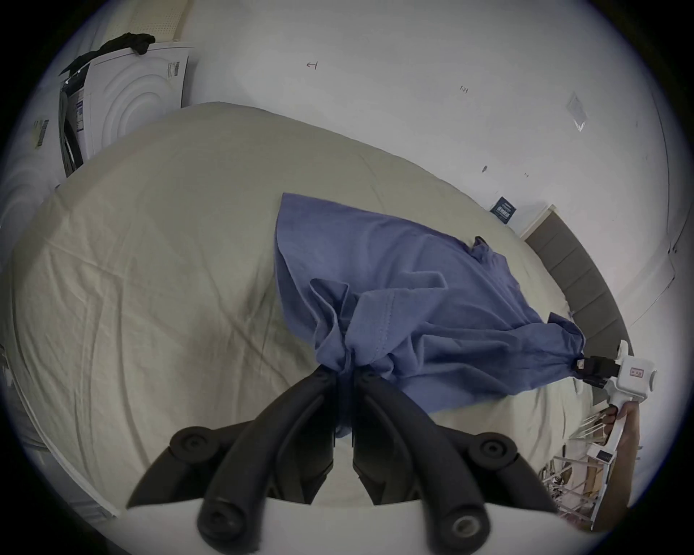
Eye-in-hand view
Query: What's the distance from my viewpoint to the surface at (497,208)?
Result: 100.2 centimeters
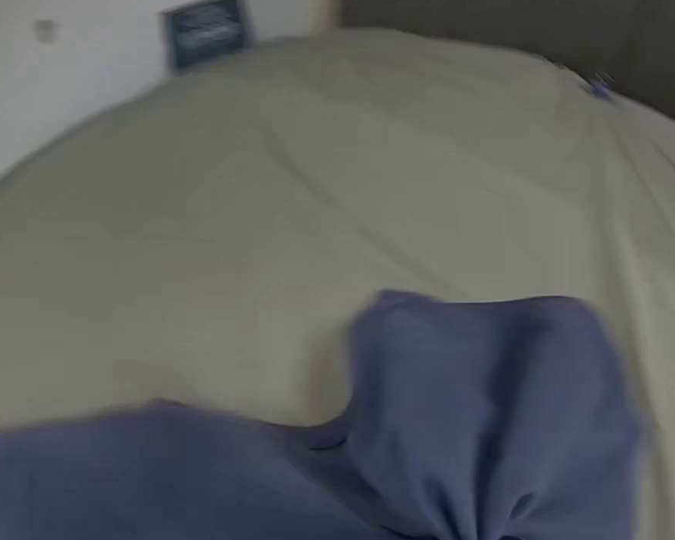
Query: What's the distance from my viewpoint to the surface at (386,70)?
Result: 60.1 centimeters
